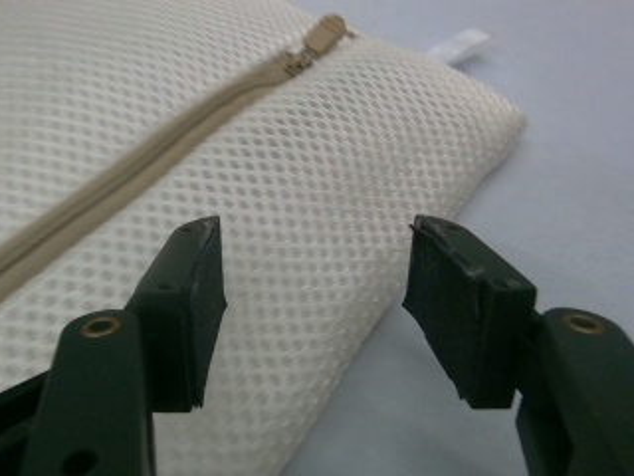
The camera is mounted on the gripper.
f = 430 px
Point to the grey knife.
No grey knife in view, so I can't say.
